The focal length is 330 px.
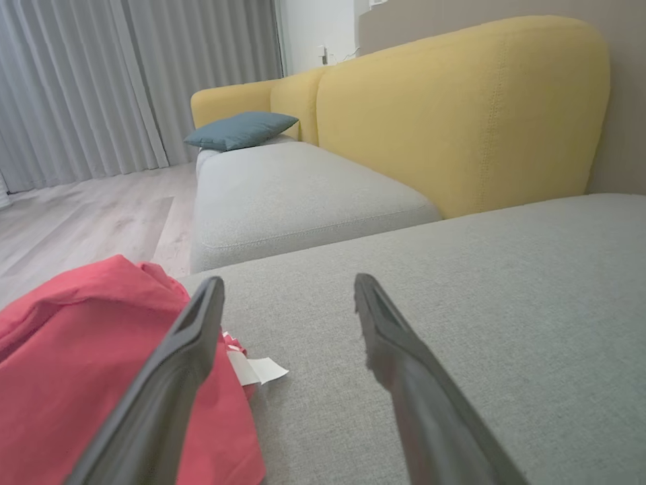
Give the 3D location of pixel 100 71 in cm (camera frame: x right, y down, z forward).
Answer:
(-214.0, -166.7, 298.0)

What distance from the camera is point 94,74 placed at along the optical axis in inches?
116.58

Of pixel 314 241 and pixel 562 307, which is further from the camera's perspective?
pixel 314 241

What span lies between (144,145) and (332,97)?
2761 millimetres

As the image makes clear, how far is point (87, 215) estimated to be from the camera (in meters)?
2.06

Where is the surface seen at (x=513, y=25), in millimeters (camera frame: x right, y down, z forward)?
(353, -403, 647)

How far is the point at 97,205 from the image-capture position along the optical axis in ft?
7.42

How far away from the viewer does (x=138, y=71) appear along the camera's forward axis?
3078 mm

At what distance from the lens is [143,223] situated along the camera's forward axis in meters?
1.81

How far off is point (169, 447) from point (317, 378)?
0.22 m

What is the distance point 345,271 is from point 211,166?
1.04m

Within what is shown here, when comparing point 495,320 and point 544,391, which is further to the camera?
point 495,320

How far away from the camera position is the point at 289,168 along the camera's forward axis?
3.399 feet

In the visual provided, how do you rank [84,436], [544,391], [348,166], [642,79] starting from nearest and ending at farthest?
[84,436]
[544,391]
[642,79]
[348,166]

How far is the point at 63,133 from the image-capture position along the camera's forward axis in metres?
3.01

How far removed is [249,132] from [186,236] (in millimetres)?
611

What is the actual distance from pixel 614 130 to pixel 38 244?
238.4cm

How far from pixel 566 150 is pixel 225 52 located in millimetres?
3436

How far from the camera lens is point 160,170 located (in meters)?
3.26

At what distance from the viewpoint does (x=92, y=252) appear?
148.3 centimetres

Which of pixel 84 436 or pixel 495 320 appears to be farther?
pixel 495 320

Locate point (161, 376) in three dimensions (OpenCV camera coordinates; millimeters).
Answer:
(-34, 28, 65)

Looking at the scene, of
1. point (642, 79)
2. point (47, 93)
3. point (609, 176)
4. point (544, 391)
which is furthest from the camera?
point (47, 93)
